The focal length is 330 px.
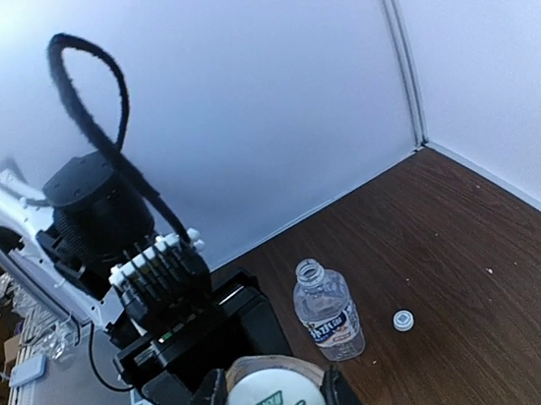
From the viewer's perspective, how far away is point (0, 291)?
3.150ft

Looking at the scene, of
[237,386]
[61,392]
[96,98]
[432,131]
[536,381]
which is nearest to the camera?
[237,386]

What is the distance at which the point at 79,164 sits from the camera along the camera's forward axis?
20.4cm

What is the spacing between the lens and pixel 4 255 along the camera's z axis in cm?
56.0

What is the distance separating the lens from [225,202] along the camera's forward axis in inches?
27.57

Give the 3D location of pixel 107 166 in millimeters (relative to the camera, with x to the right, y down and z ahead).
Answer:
(-101, -23, 190)

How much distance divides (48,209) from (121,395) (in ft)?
1.43

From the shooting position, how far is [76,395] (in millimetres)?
547

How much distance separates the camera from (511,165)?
53.4 centimetres

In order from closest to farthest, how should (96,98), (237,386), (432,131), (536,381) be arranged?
(237,386)
(536,381)
(96,98)
(432,131)

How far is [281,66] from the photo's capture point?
61.2 cm

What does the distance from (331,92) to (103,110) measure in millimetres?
455

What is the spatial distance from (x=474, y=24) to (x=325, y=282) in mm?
509

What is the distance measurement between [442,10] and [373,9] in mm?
161

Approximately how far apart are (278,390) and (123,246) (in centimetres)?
15.0

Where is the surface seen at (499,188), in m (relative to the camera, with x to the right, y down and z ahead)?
(0.458, -0.031, 0.561)

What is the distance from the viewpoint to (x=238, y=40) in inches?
22.11

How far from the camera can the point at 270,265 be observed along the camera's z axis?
2.154ft

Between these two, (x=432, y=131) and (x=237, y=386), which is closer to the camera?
(x=237, y=386)

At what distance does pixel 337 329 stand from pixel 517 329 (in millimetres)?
269

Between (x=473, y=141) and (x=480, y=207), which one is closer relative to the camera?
(x=480, y=207)

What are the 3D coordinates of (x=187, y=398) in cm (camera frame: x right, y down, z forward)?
(-4.2, 10.0, 14.7)
